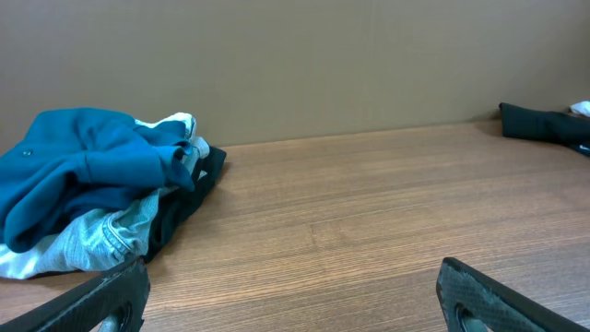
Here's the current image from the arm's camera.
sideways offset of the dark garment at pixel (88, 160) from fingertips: 21 cm to the left
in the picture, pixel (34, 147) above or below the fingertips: above
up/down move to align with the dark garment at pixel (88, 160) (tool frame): 6 cm down
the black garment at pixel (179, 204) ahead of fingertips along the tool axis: 26 cm
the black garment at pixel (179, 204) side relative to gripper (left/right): left
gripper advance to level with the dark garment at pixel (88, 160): 21 cm
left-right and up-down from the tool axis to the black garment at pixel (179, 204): 15 cm to the left and 15 cm down
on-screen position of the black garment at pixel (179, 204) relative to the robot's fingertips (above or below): above
